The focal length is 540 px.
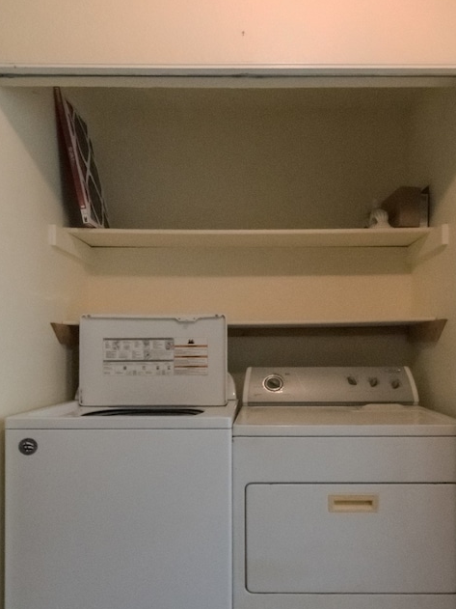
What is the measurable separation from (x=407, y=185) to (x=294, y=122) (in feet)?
1.97

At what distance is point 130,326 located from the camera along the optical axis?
203cm

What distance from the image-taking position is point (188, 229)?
8.20ft

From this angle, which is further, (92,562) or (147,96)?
(147,96)

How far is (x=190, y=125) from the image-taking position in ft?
8.37

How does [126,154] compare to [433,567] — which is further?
[126,154]

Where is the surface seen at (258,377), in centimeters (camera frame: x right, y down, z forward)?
(13, 30, 221)

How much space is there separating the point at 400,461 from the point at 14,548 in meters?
1.16

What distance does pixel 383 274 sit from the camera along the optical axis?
7.90 ft

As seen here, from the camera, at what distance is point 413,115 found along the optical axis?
2.43 m

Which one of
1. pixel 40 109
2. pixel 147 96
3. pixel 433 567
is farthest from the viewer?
pixel 147 96

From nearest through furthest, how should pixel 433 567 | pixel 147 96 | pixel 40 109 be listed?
1. pixel 433 567
2. pixel 40 109
3. pixel 147 96

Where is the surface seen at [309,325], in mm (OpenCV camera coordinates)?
(342, 89, 2237)

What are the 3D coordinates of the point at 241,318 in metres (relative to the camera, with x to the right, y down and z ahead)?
(0.06, 0.06, 2.43)

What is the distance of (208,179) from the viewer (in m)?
2.54

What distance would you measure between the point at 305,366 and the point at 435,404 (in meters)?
0.59

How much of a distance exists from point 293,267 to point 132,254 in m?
0.73

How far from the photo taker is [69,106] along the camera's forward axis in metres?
2.22

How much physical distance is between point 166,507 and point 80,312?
1.08m

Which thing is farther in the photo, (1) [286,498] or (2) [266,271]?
(2) [266,271]

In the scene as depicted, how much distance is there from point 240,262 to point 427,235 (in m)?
0.81

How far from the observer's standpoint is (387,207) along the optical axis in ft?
7.58

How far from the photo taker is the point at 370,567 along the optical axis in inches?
60.6
